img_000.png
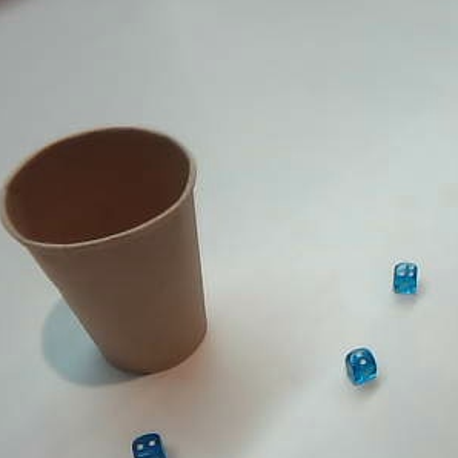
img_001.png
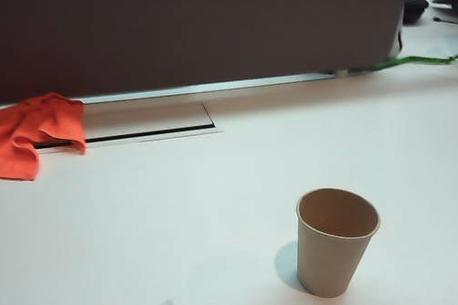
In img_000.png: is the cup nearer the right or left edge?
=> left
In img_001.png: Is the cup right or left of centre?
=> right
